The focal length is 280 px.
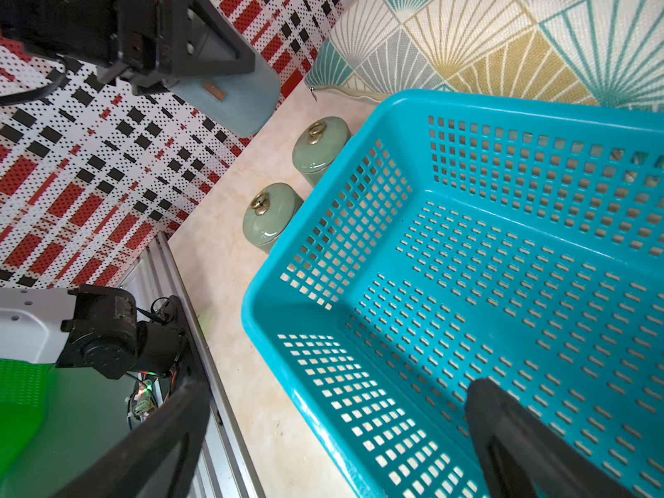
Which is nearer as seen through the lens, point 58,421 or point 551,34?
point 551,34

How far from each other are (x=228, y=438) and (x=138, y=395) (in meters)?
0.18

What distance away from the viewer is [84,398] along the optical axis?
1.664ft

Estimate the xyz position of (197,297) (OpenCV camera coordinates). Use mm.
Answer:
(-228, 77, 475)

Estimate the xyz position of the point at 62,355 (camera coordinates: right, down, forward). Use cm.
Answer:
(-29.2, 10.7, 30.2)

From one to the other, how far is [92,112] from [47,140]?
0.278ft

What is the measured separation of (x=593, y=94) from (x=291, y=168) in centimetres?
40.3

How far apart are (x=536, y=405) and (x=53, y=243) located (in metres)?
0.79

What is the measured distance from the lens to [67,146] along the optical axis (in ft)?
1.62

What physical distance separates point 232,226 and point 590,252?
489 millimetres

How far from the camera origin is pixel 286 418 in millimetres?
311

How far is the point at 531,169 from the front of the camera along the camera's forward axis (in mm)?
227

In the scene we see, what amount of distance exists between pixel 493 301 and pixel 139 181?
0.67 meters

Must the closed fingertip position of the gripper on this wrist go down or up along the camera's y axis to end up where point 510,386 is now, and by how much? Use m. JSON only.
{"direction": "down", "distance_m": 0.053}

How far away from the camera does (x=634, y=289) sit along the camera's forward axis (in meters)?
0.21

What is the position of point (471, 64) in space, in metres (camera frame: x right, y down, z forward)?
(0.119, -0.146, 0.235)

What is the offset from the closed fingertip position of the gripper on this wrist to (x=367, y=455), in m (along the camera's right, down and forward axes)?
(0.020, 0.065, 0.071)

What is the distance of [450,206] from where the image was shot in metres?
0.32

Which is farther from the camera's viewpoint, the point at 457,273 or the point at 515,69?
the point at 457,273

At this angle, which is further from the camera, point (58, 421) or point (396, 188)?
point (58, 421)

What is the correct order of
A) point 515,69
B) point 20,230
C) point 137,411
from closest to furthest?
point 515,69
point 137,411
point 20,230

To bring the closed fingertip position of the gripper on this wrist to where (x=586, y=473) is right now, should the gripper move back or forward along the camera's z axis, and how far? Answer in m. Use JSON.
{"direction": "back", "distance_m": 0.037}

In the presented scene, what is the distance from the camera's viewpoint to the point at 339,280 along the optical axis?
1.032 ft

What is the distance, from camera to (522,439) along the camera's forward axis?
70mm

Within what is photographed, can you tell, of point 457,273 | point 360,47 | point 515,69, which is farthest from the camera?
point 360,47

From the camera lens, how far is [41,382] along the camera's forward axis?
1.901ft

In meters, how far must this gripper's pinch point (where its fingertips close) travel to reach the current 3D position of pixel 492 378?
0.20
